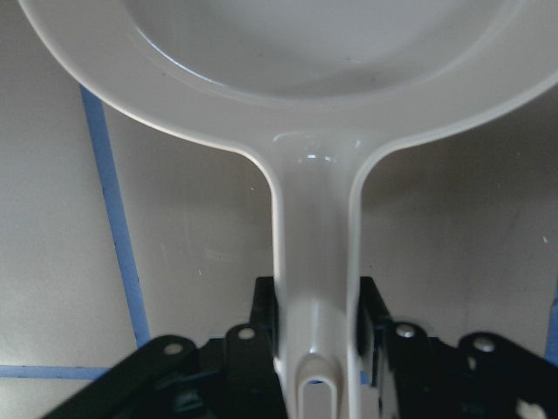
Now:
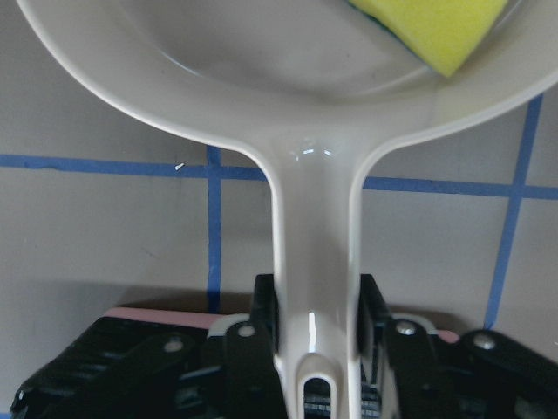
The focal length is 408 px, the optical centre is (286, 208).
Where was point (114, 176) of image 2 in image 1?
hidden
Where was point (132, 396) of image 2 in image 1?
on the gripper
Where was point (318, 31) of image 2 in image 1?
out of view
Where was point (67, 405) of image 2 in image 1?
on the gripper
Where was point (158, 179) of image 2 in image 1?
hidden
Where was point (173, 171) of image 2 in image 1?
hidden
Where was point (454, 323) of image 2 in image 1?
out of view
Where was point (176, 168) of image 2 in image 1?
hidden
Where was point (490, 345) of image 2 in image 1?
on the gripper
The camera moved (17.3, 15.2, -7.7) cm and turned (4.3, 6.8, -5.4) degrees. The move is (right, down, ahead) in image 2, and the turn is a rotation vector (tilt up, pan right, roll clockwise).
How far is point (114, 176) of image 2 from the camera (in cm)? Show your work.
Same point in image 1: hidden, so can't triangulate
Estimated depth ≈ 31.5 cm
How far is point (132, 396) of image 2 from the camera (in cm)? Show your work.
Same point in image 1: it moves with the camera, so can't triangulate
Estimated depth ≈ 8.7 cm
